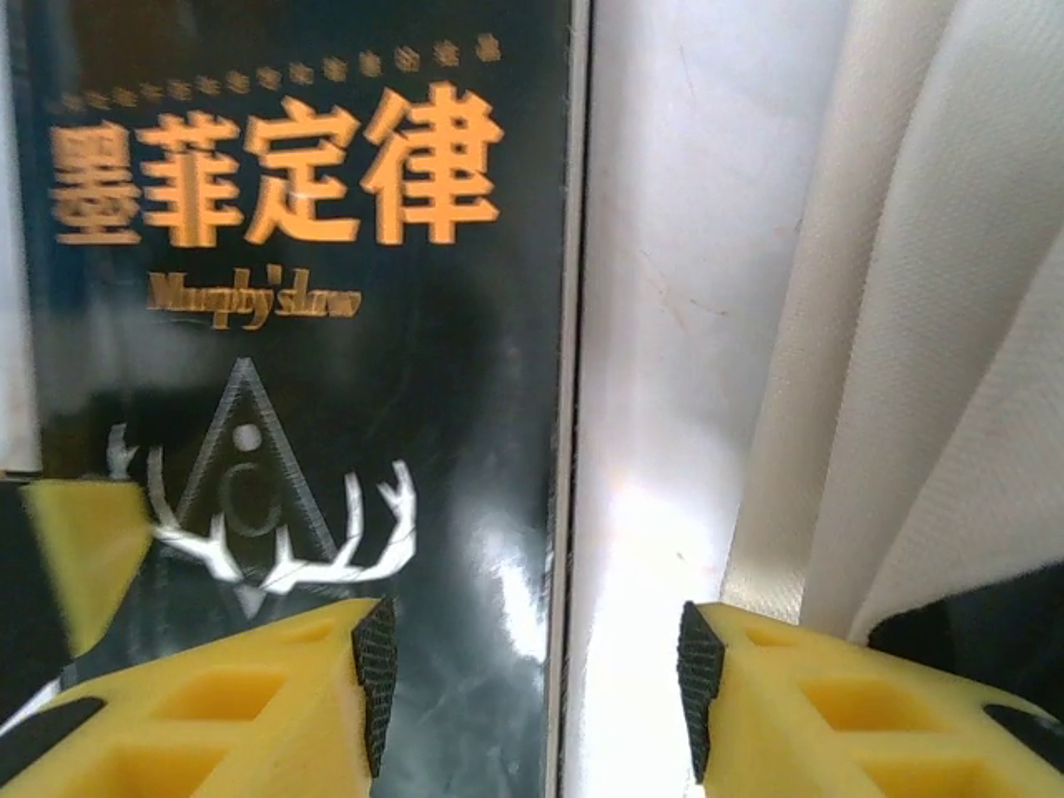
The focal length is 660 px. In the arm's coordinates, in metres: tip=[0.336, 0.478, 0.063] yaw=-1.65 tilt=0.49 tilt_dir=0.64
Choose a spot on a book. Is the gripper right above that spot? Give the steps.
Book: pixel (301, 211)
Going straight down, the gripper lands at: (606, 543)
Gap right in the image ≈ -0.063 m
Gap up in the image ≈ 0.067 m
Image right, in the arm's axes = (cos(yaw), sin(yaw)) = (cos(-1.65), sin(-1.65)) = (-0.079, -0.997)
Image up, in the arm's axes = (-sin(yaw), cos(yaw)) = (0.997, -0.079)
Move = gap right × image right + gap up × image up = -0.063 × (-0.079, -0.997) + 0.067 × (0.997, -0.079) = (0.072, 0.058) m
Goal = tip + move = (0.336, 0.478) + (0.072, 0.058) = (0.408, 0.536) m
Length of the move = √(0.072² + 0.058²) = 0.092 m
Lined up (within 0.02 m)? 0.092 ≥ 0.02, so no
